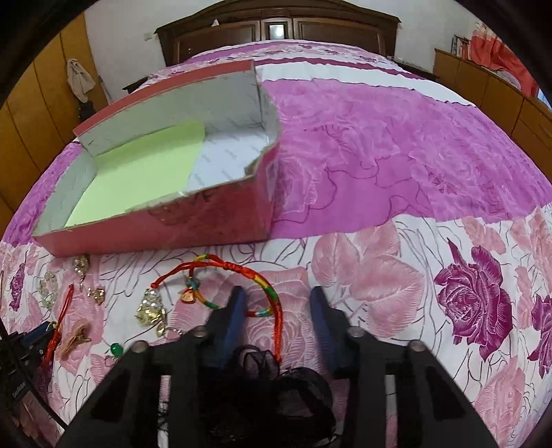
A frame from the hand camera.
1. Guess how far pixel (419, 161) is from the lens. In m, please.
Approximately 0.173m.
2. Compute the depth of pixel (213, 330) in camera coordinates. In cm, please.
8.0cm.
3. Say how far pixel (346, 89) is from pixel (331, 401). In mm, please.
Somewhere around 437mm.
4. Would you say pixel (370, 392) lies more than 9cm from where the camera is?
no
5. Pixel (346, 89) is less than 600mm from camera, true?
yes
